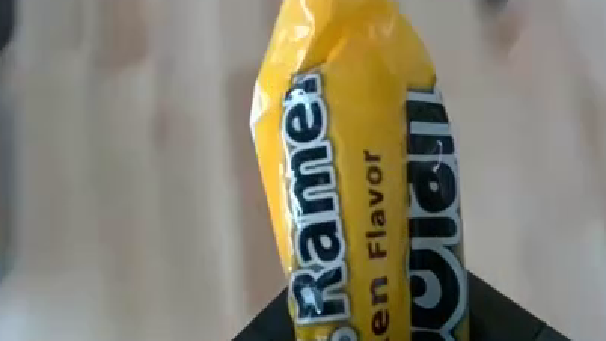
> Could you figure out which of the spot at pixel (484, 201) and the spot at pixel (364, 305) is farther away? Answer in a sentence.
I'd go with the spot at pixel (484, 201).
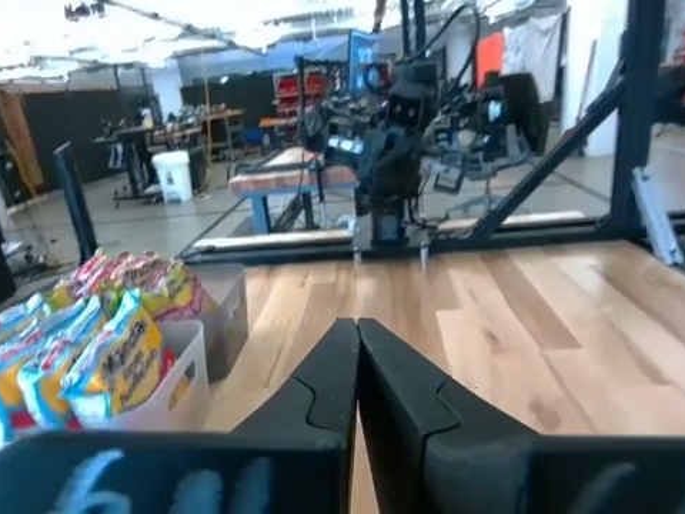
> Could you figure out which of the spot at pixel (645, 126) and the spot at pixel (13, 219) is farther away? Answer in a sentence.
I'd go with the spot at pixel (13, 219).
